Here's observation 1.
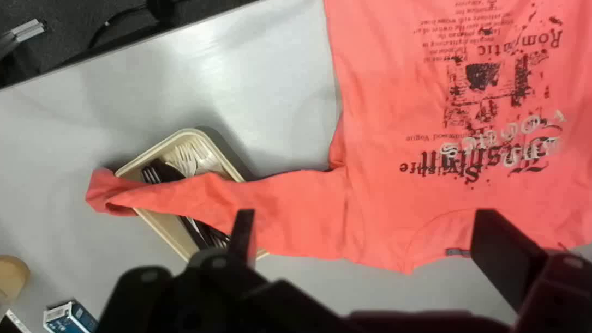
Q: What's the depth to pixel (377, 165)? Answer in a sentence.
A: Seen from the camera, pixel (377, 165) lies at a depth of 0.569 meters.
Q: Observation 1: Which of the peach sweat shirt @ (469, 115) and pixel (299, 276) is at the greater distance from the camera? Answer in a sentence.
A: Comparing how far the peach sweat shirt @ (469, 115) and pixel (299, 276) are from the camera, the farther is pixel (299, 276).
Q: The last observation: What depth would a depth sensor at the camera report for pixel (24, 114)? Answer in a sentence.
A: The estimated depth of pixel (24, 114) from the camera is 0.517 meters.
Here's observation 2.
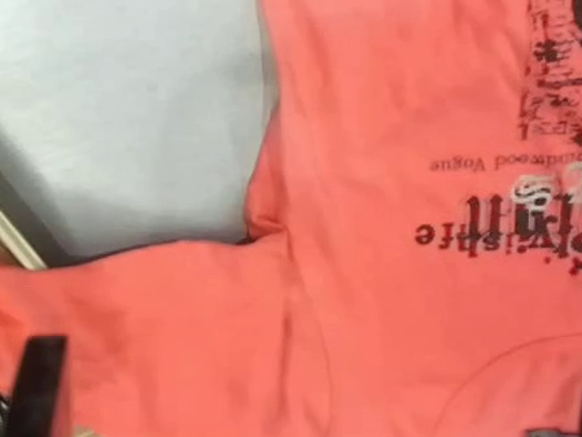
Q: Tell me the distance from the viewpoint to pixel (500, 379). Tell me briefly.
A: The camera sees pixel (500, 379) at a depth of 0.644 meters.
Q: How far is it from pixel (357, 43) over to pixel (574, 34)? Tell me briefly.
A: distance from pixel (357, 43) to pixel (574, 34) is roughly 0.112 meters
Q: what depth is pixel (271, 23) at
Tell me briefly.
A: The image puts pixel (271, 23) at a depth of 0.512 meters.
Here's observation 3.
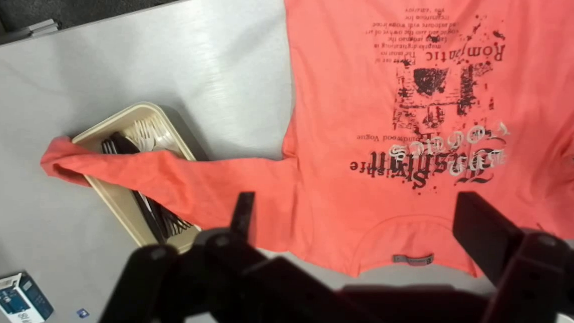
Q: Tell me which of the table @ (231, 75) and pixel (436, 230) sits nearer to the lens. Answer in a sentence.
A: Comparing the table @ (231, 75) with pixel (436, 230), the nearer to the camera is the table @ (231, 75).
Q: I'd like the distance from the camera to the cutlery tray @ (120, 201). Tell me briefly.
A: The camera depth at the cutlery tray @ (120, 201) is 0.542 meters.
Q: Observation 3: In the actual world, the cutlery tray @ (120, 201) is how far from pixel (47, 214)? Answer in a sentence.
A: The Euclidean distance from the cutlery tray @ (120, 201) to pixel (47, 214) measures 0.160 meters.
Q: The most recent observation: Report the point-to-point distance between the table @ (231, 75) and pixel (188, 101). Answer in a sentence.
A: The Euclidean distance from the table @ (231, 75) to pixel (188, 101) measures 0.072 meters.
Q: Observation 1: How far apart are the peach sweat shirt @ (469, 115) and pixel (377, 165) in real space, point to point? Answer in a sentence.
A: The estimated distance from pixel (377, 165) to the peach sweat shirt @ (469, 115) is 0.136 meters.
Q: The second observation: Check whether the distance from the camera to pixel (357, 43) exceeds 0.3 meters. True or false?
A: true
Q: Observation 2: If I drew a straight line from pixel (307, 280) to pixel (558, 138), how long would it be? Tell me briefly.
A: The distance from pixel (307, 280) to pixel (558, 138) is 0.162 meters.
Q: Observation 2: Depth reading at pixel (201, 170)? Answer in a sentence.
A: The estimated depth of pixel (201, 170) from the camera is 0.551 meters.
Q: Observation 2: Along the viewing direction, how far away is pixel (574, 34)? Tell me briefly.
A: Along the camera's viewing axis, pixel (574, 34) is 0.531 meters out.
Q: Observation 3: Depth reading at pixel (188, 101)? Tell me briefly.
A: In camera coordinates, pixel (188, 101) has a depth of 0.509 meters.
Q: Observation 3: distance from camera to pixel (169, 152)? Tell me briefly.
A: From the lens, pixel (169, 152) is about 0.477 meters away.
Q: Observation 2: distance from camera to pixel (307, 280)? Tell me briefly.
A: The z-distance from the camera to pixel (307, 280) is 0.587 meters.
